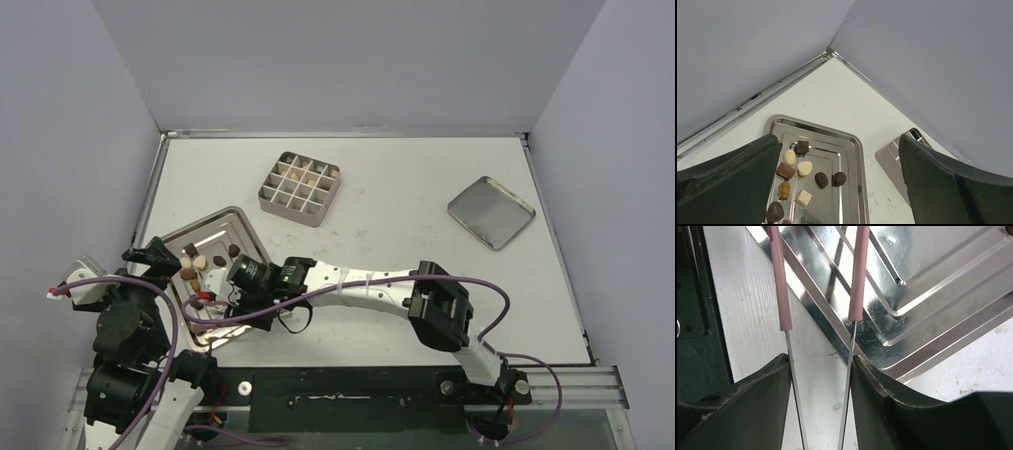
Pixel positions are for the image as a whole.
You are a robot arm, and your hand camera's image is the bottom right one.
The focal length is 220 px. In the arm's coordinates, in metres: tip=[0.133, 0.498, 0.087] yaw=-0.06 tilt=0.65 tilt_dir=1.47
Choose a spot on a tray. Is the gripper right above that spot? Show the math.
Tray: pixel (923, 278)
Spot straight below the gripper: (819, 334)
Error right in the picture ≈ 0.103 m
Error up in the picture ≈ 0.056 m
Picture right, in the arm's axes = (cos(yaw), sin(yaw)) = (cos(-0.06), sin(-0.06)) = (0.998, -0.060)
Picture up, in the arm's axes = (-sin(yaw), cos(yaw)) = (0.060, 0.998)
Move = error right × picture right + error up × picture up = 0.103 × (0.998, -0.060) + 0.056 × (0.060, 0.998) = (0.106, 0.050) m
New position = tip + move = (0.133, 0.498) + (0.106, 0.050) = (0.239, 0.548) m
Distance to move = √(0.106² + 0.050²) = 0.117 m
Lined up (within 0.02 m)? 0.117 ≥ 0.02, so no
